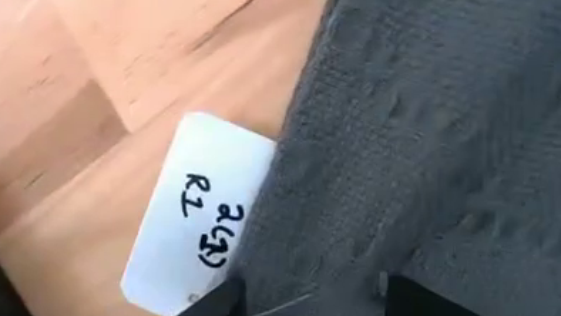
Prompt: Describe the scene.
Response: A dark grey textured cloth covers the right side of a light wooden surface. A white card with black handwriting lies at the cloth's edge, partly tucked under it. Dark gripper tips show along the bottom of the view.

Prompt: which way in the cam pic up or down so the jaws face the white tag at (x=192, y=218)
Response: Up.

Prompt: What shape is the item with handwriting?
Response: It is a flat rectangle with rounded corners.

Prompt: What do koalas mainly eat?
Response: Eucalyptus leaves

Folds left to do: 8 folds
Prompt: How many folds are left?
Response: 8 folds

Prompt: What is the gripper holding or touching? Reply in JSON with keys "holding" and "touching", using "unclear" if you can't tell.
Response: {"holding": "unclear", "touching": "unclear"}

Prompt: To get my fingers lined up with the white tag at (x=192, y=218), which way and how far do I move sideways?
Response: 3 centimeters left.

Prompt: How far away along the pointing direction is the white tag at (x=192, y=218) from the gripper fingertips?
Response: 2 centimeters.

